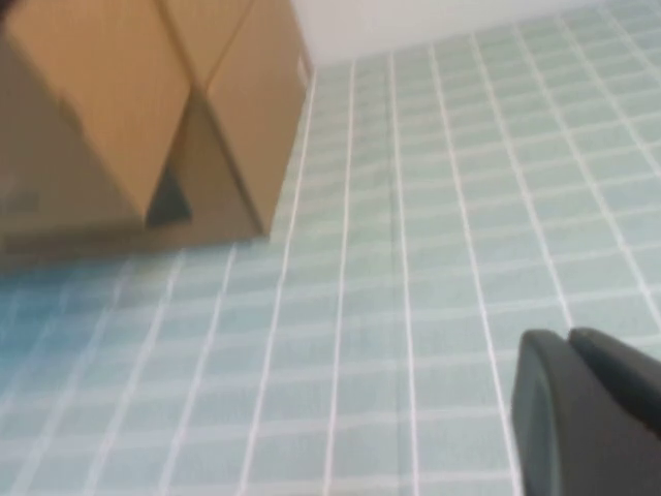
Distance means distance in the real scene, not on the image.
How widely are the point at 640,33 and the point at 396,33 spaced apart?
0.843 ft

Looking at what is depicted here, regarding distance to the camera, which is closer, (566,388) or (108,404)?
(566,388)

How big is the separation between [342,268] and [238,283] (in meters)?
0.082

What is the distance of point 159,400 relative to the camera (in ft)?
1.319

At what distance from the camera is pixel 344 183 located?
1.811 feet

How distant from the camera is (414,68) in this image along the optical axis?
695mm

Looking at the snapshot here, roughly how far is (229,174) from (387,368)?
19.9cm

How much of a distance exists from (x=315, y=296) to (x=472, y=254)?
114 mm

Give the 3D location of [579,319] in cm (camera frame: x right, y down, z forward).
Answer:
(15.2, 3.8, 37.1)

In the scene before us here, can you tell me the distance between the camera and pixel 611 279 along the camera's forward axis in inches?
15.34

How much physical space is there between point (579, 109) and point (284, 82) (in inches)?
11.01

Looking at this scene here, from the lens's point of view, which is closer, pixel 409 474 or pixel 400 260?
pixel 409 474

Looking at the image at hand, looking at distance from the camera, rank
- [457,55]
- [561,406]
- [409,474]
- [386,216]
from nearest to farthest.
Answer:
[561,406] < [409,474] < [386,216] < [457,55]

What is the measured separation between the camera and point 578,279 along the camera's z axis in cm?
39.6

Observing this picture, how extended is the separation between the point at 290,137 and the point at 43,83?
1.204 feet

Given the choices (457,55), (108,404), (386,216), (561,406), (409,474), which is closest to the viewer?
(561,406)

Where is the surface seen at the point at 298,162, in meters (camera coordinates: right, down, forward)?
(-0.022, -0.089, 0.600)

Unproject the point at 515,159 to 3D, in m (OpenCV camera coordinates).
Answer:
(0.159, -0.078, 0.515)

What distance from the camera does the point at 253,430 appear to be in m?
0.365

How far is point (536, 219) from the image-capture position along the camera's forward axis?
17.74 inches

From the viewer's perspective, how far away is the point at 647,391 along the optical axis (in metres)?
0.087

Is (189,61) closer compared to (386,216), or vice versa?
(189,61)

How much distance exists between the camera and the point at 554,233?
0.436 m
